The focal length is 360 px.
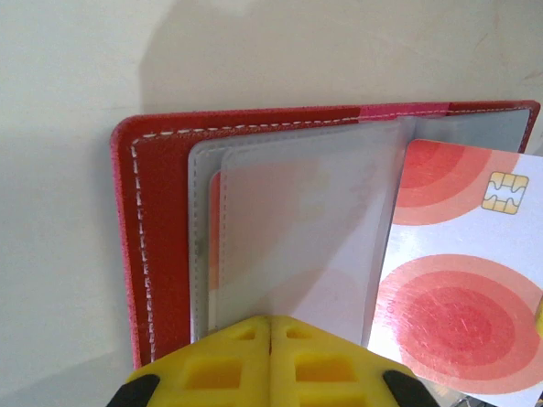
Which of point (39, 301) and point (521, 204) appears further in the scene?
point (521, 204)

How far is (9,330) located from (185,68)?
0.058 meters

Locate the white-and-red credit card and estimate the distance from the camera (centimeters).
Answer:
[448, 283], 10.9 centimeters

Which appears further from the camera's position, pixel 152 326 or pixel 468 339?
pixel 468 339

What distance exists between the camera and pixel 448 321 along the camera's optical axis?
0.111 m

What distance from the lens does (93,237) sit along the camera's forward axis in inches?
2.63

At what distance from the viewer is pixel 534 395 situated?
0.102 meters

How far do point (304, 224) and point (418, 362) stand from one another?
0.069 metres

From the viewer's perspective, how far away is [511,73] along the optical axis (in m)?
0.133

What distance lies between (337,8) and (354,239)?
6.0 cm

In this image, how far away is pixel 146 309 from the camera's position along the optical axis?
74mm

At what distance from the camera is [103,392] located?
81 millimetres

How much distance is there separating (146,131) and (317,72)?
0.042 metres

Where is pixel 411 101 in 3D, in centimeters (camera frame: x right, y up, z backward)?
(4.1, 3.0, -10.6)

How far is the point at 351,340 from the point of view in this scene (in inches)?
4.82

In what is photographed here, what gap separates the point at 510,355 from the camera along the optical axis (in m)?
0.105

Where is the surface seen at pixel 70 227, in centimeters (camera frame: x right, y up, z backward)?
(-3.6, -0.4, -6.4)

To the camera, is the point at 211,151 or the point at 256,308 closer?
the point at 211,151
